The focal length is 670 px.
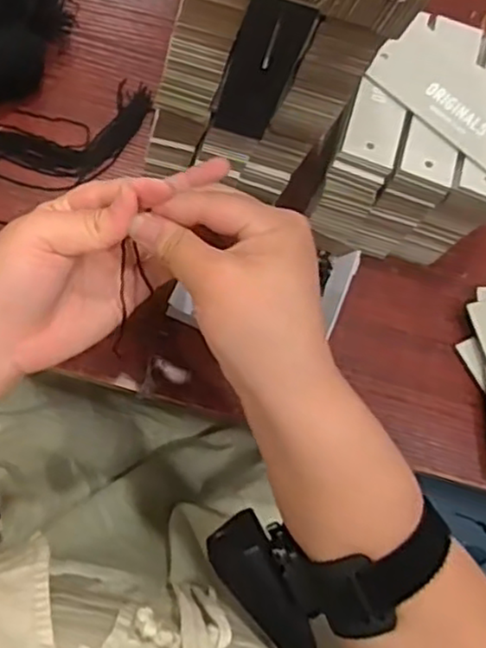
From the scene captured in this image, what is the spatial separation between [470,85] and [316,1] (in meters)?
0.181

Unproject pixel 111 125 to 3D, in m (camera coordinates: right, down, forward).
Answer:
(-0.101, -0.153, 0.497)

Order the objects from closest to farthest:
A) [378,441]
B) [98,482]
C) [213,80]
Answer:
[378,441] → [213,80] → [98,482]

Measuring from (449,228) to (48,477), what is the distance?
380 mm

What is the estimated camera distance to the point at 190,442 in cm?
69.7

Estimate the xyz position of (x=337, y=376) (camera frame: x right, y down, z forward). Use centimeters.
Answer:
(4.0, 2.1, 31.7)

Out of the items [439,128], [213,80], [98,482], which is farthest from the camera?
[98,482]

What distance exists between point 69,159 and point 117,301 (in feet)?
0.569

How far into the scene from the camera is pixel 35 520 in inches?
21.29

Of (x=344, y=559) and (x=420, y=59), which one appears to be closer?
(x=344, y=559)

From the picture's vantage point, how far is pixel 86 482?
620 mm

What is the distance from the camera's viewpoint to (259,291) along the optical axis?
31.0 cm

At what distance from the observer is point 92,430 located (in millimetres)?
640

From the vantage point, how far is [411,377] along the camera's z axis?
0.501 meters

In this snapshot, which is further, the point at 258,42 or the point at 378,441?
the point at 258,42

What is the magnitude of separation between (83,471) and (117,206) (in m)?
0.378

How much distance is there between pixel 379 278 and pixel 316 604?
238 millimetres

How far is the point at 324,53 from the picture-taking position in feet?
1.089

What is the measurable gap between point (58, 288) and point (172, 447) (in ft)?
1.282

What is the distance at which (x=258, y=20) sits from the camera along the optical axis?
0.409 meters

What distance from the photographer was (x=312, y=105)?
1.228ft

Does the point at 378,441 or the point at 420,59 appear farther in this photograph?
the point at 420,59

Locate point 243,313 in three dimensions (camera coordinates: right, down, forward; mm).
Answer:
(-1, -6, 310)
